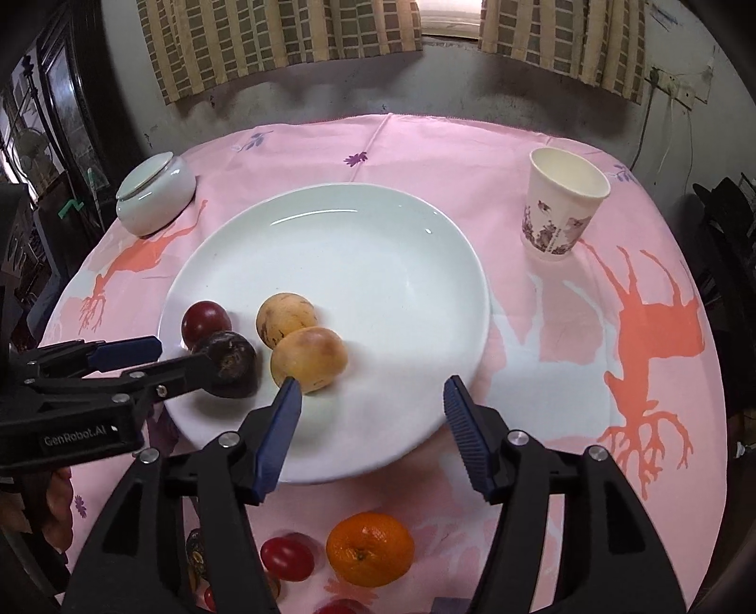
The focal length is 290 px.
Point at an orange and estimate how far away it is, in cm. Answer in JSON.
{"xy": [368, 549], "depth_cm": 10.5}
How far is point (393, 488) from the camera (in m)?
0.150
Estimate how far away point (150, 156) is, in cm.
96.4
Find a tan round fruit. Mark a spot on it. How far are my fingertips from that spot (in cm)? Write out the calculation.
Where the fingertips would meet: at (376, 388), depth ≈ 12.9 cm
Tan round fruit: at (311, 354), depth ≈ 15.6 cm
Ahead = object depth − fingertip depth = 15.6 − 12.9 = 2.7 cm
Right of the fingertips ≈ -3.6 cm
Down from the fingertips ≈ -1.1 cm
Distance = √(ahead² + right² + down²) = √(2.7² + (-3.6)² + (-1.1)²) = 4.6 cm
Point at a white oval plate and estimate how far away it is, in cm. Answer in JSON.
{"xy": [390, 274], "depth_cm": 23.2}
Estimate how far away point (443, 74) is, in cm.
61.4
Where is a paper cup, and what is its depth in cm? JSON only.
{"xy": [568, 188], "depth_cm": 15.7}
